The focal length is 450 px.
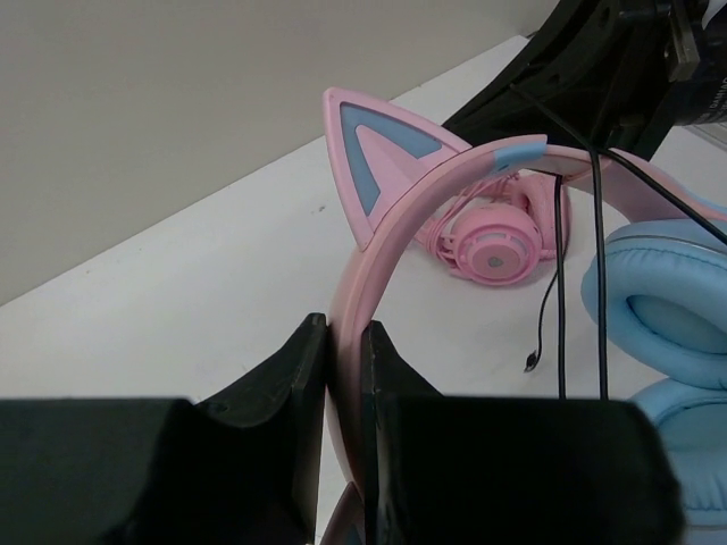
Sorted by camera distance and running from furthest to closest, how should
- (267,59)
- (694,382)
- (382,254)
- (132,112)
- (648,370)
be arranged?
(267,59), (132,112), (648,370), (694,382), (382,254)

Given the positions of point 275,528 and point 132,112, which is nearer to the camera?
point 275,528

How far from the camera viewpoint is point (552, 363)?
50.8 centimetres

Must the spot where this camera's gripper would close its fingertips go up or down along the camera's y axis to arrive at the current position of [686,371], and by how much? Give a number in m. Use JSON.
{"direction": "down", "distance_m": 0.024}

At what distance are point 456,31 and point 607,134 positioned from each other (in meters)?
0.667

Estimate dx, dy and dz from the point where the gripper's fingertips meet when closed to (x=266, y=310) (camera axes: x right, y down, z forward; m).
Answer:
(-0.124, 0.029, 0.450)

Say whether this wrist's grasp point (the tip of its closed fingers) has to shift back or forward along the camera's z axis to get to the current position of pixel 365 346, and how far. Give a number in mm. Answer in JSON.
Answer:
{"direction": "back", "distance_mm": 34}

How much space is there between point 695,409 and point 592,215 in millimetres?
475

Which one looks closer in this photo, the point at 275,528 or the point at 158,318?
the point at 275,528

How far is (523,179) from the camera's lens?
55.0cm

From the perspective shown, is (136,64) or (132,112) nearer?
(136,64)

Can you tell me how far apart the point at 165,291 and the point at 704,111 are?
63.1cm

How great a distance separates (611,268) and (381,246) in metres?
0.111

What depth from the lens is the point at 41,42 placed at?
0.473m

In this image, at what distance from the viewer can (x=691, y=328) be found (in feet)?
0.583

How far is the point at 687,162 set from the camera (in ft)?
2.074

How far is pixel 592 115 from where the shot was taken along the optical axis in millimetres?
202

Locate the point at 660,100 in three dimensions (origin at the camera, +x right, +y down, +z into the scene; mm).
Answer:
(122, -72, 181)

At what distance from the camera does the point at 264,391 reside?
0.085 metres

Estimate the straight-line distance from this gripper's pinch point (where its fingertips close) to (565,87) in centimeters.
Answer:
14.4

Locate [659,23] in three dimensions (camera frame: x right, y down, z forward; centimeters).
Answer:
(10.8, -9.2, 16.1)

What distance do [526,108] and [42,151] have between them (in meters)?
0.591

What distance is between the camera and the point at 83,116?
1.793ft

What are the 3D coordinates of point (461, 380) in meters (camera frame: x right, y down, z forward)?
(0.113, 0.120, 0.512)

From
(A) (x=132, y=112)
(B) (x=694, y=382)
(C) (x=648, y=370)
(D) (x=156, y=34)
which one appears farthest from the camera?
(A) (x=132, y=112)

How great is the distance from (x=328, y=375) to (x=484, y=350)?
42.9cm

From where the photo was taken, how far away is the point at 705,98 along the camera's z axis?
0.181 metres
